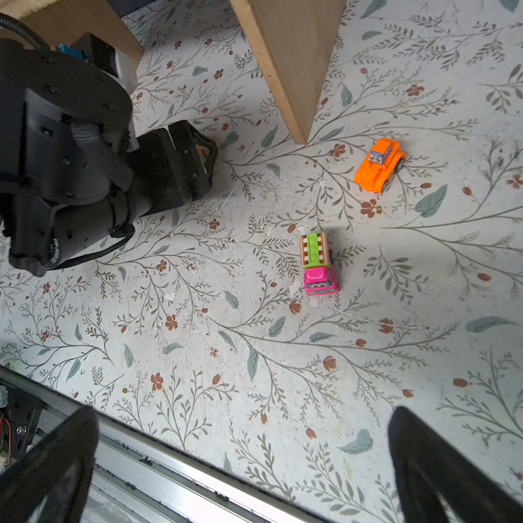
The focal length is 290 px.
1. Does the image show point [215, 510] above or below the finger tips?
In the image, point [215, 510] is below the finger tips.
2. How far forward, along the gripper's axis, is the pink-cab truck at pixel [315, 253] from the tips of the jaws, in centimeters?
Still 17.2 centimeters.
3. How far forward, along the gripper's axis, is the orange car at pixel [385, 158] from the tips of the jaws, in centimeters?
Still 21.1 centimeters.
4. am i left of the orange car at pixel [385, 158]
yes
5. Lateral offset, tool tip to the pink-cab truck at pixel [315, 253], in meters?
Looks like 0.067 meters to the right.
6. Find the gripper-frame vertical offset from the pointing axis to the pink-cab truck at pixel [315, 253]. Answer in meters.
Go 0.029 meters down.
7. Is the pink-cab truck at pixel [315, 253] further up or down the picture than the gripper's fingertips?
The pink-cab truck at pixel [315, 253] is further up in the picture.
